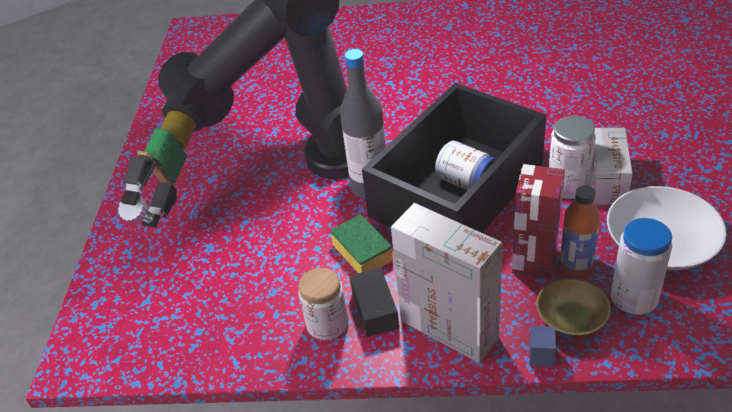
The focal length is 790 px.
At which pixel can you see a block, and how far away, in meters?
(542, 346), 1.187 meters

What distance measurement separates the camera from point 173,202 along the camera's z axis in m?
1.48

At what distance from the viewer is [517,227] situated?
1276 mm

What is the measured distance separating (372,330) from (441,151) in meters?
0.39

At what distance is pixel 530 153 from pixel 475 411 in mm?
813

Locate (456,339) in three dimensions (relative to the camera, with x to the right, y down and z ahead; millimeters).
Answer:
(140, 207, 1231)

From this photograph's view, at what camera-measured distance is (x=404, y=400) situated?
2.04 m

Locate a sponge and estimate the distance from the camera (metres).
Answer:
(361, 244), 1.383 metres

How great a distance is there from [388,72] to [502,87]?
0.27 meters

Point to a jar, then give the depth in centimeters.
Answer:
[323,303], 122.9 centimeters

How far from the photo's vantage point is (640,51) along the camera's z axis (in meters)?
1.78

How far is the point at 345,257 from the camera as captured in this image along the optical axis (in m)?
1.41

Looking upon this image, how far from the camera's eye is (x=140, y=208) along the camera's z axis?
4.484ft

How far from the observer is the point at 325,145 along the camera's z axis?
151.0 centimetres

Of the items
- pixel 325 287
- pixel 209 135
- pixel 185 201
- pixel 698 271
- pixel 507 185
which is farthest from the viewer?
pixel 209 135

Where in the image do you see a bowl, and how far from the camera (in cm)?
(680,215), 139.5 cm

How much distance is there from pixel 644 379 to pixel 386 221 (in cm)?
51.9

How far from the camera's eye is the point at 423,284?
1.19 metres

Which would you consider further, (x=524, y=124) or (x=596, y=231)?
(x=524, y=124)

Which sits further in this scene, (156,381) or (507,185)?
(507,185)

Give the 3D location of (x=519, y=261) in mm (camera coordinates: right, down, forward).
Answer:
(256, 92, 1329)
